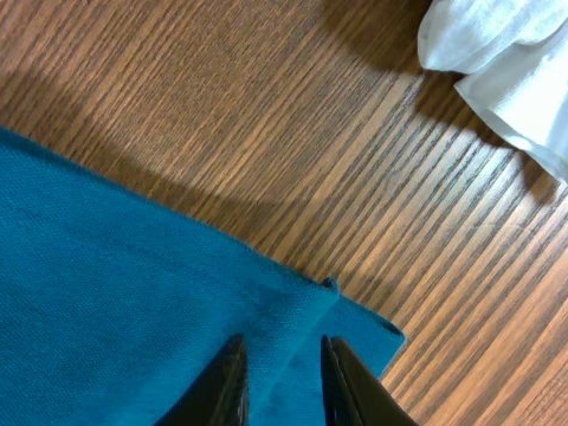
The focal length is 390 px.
measured distance the spot at (128, 154) to the spot at (523, 47) (m): 0.138
measured distance the spot at (511, 146) to the spot at (521, 34) (m): 0.056
measured distance the spot at (285, 333) to the spot at (328, 328) (m): 0.019
distance camera to the spot at (523, 47) (m): 0.120
the spot at (128, 154) range from camera (m): 0.140
depth order the spot at (328, 328) vs the spot at (521, 34) - farther: spot at (328, 328)
the spot at (289, 270) camera depth (m): 0.149
